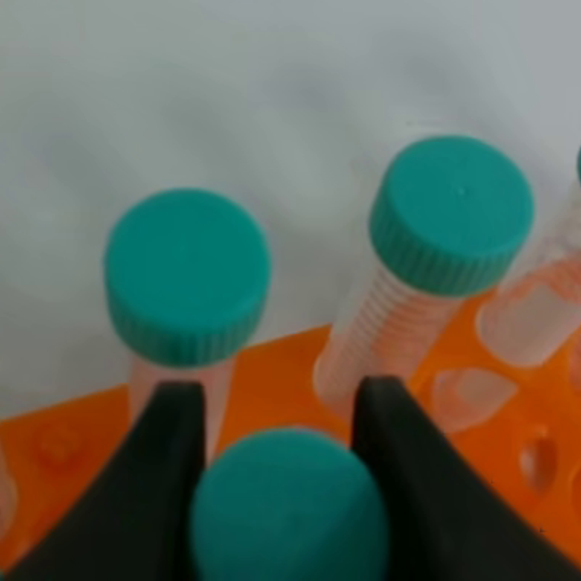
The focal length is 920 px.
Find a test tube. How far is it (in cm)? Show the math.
Position in the image: (188, 264)
Opposite edges: (106, 284), (249, 335)
Size in pixels = √((249 − 106)² + (335 − 284)²) = 152 px
Actual size ≈ 2.1 cm
Distance = focal length × actual size ÷ size in pixels = 920 × 2.1 ÷ 152 = 12.7 cm
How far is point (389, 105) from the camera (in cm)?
29.7
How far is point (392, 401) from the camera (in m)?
0.11
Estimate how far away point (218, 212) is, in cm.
13.0
